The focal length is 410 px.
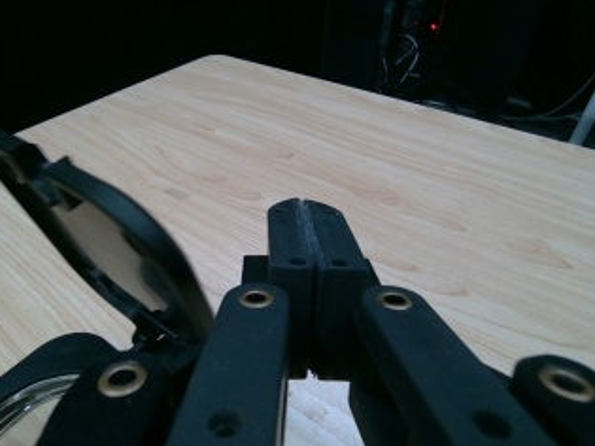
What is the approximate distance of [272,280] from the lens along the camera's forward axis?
8.1cm

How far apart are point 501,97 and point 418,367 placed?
1.487m

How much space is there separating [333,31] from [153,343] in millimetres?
1486

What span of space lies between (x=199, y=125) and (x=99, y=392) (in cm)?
41.1

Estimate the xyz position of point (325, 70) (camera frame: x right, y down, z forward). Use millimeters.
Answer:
(101, -557, 1510)

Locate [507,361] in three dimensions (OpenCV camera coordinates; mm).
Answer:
(112, 75, 229)

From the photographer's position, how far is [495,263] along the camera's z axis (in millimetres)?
285

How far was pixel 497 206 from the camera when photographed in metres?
0.332

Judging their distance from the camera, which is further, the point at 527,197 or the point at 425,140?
the point at 425,140

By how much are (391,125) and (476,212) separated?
0.489 ft

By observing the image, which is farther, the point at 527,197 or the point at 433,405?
the point at 527,197

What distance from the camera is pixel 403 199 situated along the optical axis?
33.8cm

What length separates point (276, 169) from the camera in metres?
0.371

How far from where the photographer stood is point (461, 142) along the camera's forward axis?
1.339 ft

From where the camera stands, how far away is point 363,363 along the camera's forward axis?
7.5 cm

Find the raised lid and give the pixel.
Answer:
(102, 229)

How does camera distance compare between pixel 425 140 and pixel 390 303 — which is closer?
pixel 390 303

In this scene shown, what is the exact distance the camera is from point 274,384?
0.054 m
